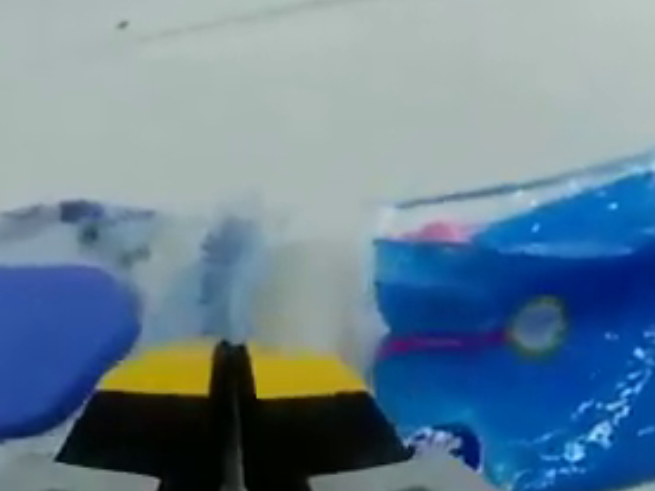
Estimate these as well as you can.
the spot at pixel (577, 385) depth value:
4.7 inches.
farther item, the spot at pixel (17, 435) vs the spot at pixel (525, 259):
The spot at pixel (17, 435).
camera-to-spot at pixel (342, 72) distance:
9.0 inches.
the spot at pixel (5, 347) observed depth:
6.0 inches.
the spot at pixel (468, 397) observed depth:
4.8 inches.
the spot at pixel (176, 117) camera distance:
9.1 inches.
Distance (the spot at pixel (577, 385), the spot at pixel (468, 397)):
1.2 inches.
